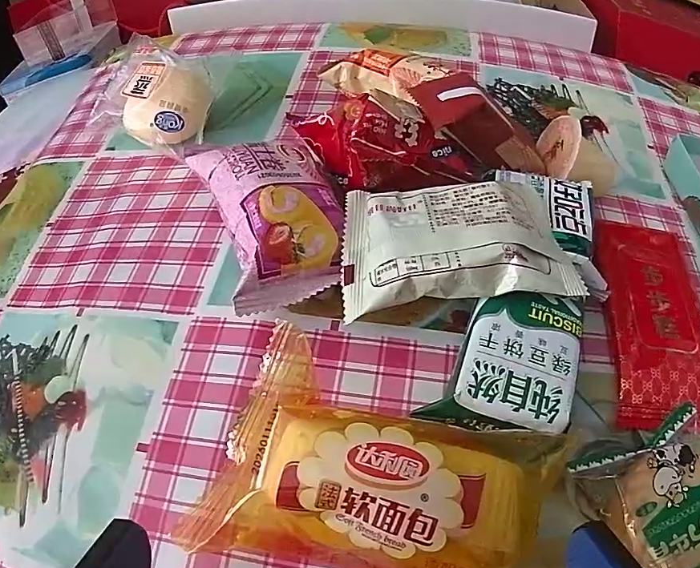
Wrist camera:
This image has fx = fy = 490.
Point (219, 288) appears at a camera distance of 9 in.
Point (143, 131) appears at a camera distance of 11 in.
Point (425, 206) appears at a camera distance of 8 in.
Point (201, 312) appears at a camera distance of 8 in.
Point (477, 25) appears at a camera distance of 16 in.
